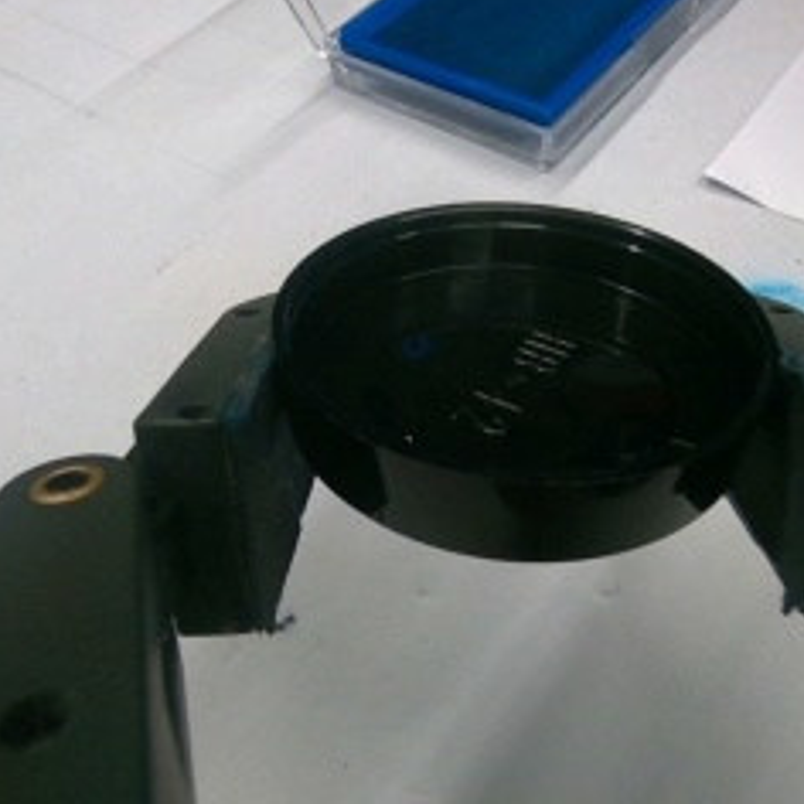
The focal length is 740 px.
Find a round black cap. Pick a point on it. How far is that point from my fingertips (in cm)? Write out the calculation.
Where the fingertips would meet: at (503, 363), depth ≈ 10.8 cm
Round black cap: at (526, 386), depth ≈ 9.6 cm
Forward = object depth - fingertip depth = 9.6 - 10.8 = -1.2 cm
Right of the fingertips ≈ 0.2 cm
Down from the fingertips ≈ 0.4 cm
Total distance = √(forward² + right² + down²) = √((-1.2)² + 0.2² + 0.4²) = 1.3 cm
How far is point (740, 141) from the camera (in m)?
0.215
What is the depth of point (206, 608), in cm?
7.7
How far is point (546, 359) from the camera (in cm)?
9.7
